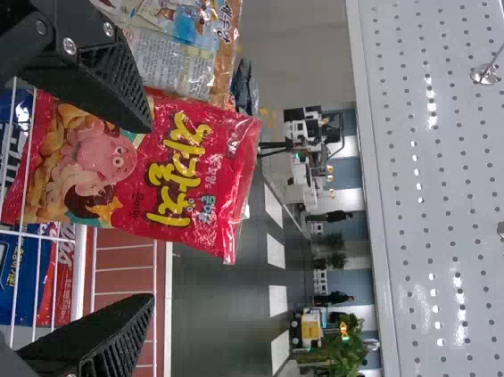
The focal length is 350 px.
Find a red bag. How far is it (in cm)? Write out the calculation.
Location: (173, 183)
Edge pixels: (32, 145), (248, 189)
Apparent size = √((248 − 32)² + (189 − 145)²) = 220 px
Physical size ≈ 23.4 cm
Distance = focal length × physical size ÷ apparent size = 350 × 23.4 ÷ 220 = 37.2 cm
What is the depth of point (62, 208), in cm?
35.3
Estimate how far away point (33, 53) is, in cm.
8.7
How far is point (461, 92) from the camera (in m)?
0.389
